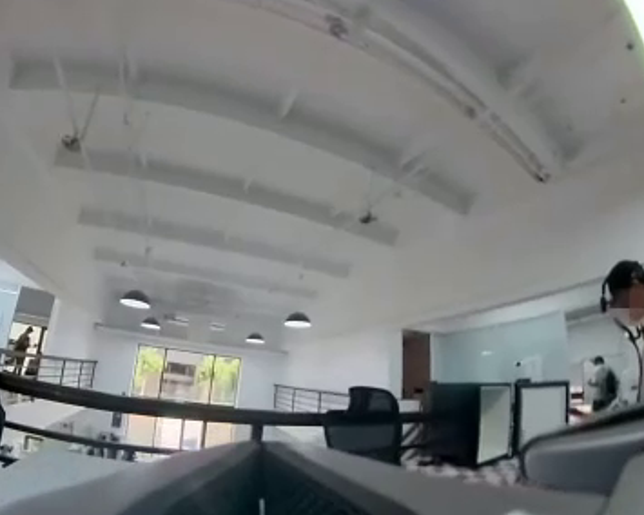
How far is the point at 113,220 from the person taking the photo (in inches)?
142.81

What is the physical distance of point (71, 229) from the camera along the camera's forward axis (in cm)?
332.7

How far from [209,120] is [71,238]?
3.208 meters

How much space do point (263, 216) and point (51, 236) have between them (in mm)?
3278

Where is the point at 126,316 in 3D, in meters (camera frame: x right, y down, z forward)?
(-4.355, 1.225, 4.982)

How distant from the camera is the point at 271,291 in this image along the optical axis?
573.2 centimetres

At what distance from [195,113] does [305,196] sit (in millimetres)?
1821

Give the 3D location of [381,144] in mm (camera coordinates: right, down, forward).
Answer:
(680, -1247, 3045)

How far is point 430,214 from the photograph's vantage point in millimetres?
4018

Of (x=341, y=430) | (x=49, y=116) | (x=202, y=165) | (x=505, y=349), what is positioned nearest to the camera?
(x=341, y=430)

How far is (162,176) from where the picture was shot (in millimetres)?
3143

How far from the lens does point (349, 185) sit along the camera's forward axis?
365.0cm

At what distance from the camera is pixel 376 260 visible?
5.153 metres

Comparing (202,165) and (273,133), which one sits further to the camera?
(202,165)

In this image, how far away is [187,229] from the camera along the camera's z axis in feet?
13.895

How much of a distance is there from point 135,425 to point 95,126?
6261mm

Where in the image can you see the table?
(11,495)
